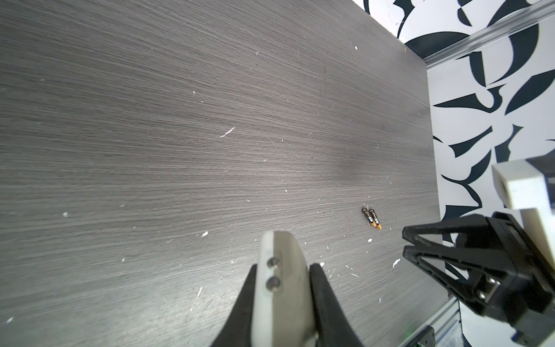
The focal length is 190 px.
Operator: Is the camera closer to the point at 255,208 than to the point at 416,22? Answer in JSON.
Robot: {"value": true}
Operator: am i right that the point at 92,178 is further from camera than the point at 428,18
Answer in JSON.
Robot: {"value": false}
Operator: Roughly how far is the point at 209,106 from the point at 416,22 in the actual scene in centimeters? Answer in JSON.
Robot: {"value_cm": 64.0}
Operator: What's the distance to the point at 480,279 from the camera position in centimeters? Answer in JSON.
Robot: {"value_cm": 18.4}
Operator: What distance is the point at 169,229 from the camera at in centimeters? Answer in JSON.
Robot: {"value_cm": 20.4}
Operator: I'm wondering how far the point at 169,229 is from the point at 428,18. In centimeters, please. Answer in JSON.
Robot: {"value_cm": 76.0}
Operator: Does the gap between the lens and the point at 209,106 exceed 50cm? Answer in JSON.
Robot: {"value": false}
Operator: Please estimate how far the point at 255,208 lies from the point at 480,279. In centimeters, please. Answer in JSON.
Robot: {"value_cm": 24.2}
